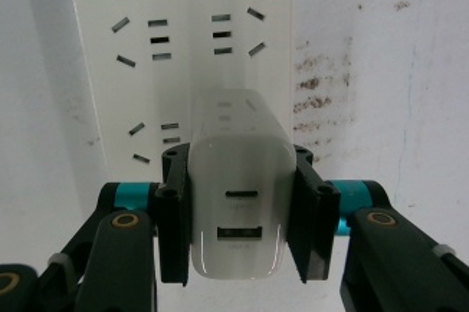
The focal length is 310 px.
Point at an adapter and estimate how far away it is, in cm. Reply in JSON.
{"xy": [242, 157], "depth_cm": 8.2}
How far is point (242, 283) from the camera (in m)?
0.206
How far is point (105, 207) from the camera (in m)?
0.081
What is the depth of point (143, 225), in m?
0.069
